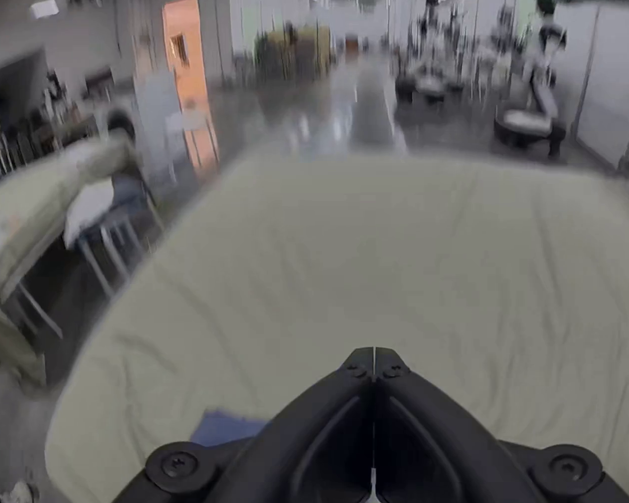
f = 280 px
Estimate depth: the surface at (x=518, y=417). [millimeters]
275 mm
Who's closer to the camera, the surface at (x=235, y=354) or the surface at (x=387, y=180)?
the surface at (x=235, y=354)
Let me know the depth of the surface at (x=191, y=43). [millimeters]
5836 mm
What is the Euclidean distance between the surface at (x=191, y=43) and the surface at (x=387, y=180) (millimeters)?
8116 mm
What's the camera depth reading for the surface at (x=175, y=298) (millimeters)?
542 mm
